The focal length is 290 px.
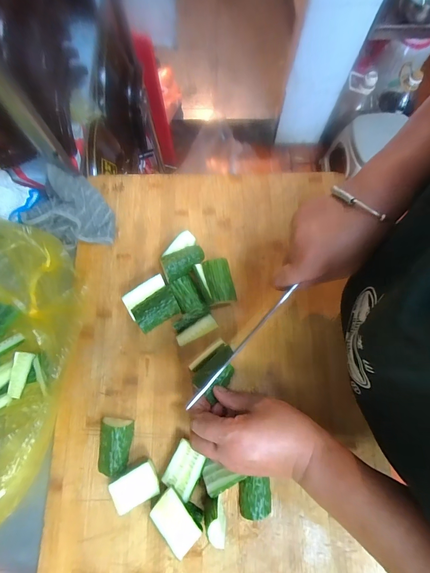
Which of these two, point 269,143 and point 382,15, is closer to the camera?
point 382,15

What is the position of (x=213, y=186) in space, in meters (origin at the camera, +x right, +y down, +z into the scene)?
(-0.003, -0.153, 0.435)

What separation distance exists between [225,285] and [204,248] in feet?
0.245

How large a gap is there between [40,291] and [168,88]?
1187 millimetres

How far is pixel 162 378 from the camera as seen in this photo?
362mm

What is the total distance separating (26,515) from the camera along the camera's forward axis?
1.158 ft

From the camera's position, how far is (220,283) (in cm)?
35.8

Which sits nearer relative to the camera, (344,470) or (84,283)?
(344,470)

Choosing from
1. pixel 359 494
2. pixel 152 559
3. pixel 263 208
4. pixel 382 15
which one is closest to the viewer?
pixel 359 494

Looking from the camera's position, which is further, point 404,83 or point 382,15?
point 404,83

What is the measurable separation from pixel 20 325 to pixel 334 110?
142.9 centimetres

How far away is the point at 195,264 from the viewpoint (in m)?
0.379

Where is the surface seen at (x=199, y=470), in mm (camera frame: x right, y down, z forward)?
(-18, 202, 314)

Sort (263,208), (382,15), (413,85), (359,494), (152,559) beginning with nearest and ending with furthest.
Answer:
(359,494), (152,559), (263,208), (382,15), (413,85)

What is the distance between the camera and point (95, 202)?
0.394m

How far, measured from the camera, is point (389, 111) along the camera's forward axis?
1169 millimetres

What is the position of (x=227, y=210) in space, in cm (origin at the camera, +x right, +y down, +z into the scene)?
(1.8, -11.2, 41.9)

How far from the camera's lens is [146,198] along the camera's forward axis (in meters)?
0.424

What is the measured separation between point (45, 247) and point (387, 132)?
1434 mm

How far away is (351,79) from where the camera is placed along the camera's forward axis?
3.701 ft

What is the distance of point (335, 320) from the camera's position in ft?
1.236

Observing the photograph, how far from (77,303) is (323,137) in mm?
1450

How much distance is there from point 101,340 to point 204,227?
210 mm
